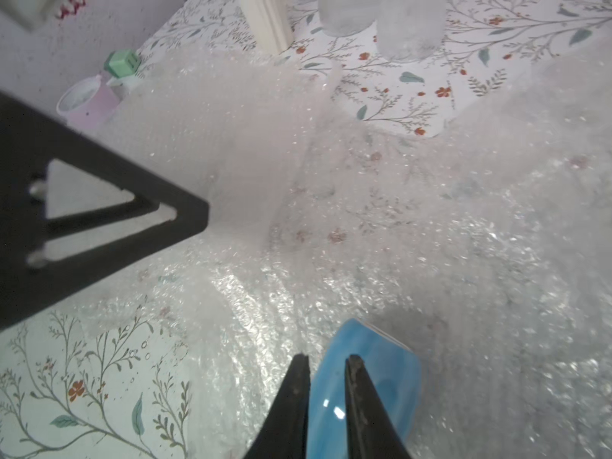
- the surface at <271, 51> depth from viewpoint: 40.8 centimeters
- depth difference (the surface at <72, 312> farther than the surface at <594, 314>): 13.7 centimeters
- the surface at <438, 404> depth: 16.7 centimeters
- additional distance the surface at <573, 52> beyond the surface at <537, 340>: 8.7 centimeters
